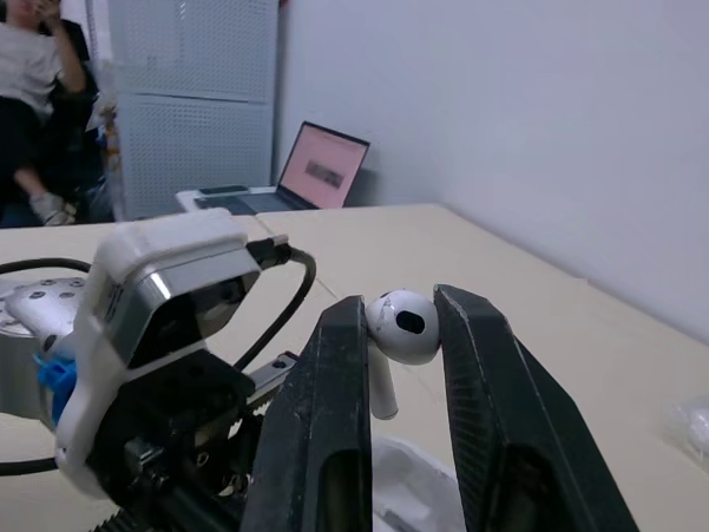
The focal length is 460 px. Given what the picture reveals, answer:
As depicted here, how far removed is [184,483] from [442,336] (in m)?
0.105

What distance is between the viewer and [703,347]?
0.566 meters

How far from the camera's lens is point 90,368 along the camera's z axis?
0.488ft

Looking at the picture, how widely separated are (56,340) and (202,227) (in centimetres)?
9.1

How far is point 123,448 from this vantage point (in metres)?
0.150

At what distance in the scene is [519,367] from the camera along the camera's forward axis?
0.069 meters

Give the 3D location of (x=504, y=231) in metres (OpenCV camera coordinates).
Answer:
(0.275, -0.063, 0.840)

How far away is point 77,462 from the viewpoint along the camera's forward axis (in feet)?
0.515

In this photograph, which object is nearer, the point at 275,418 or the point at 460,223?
the point at 275,418

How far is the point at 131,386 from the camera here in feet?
0.513

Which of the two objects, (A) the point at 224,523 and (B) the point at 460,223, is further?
(B) the point at 460,223

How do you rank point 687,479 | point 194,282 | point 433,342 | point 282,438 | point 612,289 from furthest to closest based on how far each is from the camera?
point 612,289 > point 687,479 > point 194,282 > point 433,342 > point 282,438

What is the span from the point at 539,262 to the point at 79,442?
72.0 cm

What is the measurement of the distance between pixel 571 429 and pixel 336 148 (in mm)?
1209

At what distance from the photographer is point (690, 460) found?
0.385m

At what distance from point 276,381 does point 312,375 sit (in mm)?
127

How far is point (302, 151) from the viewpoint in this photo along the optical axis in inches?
53.02

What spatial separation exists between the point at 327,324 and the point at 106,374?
4.08 inches

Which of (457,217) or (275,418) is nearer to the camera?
(275,418)

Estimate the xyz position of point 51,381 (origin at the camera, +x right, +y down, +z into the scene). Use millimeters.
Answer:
(-114, 43, 174)

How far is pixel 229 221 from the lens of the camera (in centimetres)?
15.4

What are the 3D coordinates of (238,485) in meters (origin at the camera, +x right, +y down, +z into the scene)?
(-0.042, 0.080, 0.168)

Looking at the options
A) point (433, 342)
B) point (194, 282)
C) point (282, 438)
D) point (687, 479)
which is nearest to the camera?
point (282, 438)
